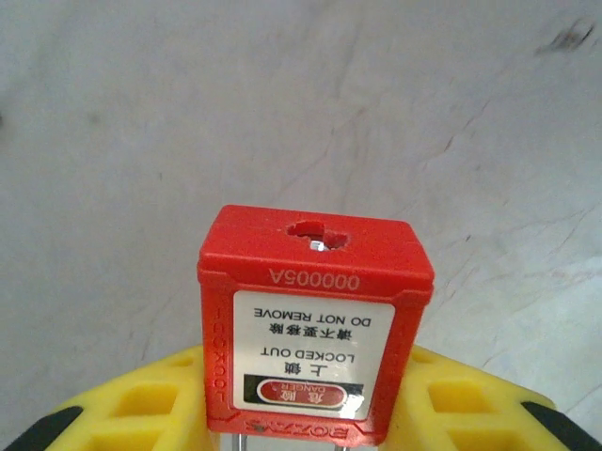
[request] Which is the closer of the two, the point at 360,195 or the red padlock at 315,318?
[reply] The red padlock at 315,318.
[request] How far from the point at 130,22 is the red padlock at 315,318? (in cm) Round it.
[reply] 24 centimetres.
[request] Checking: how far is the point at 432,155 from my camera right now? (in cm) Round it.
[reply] 21 centimetres.
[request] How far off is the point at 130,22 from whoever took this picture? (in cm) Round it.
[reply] 23 centimetres.
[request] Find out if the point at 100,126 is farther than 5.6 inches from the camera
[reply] Yes.
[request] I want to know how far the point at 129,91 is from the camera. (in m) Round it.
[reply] 0.21 metres.
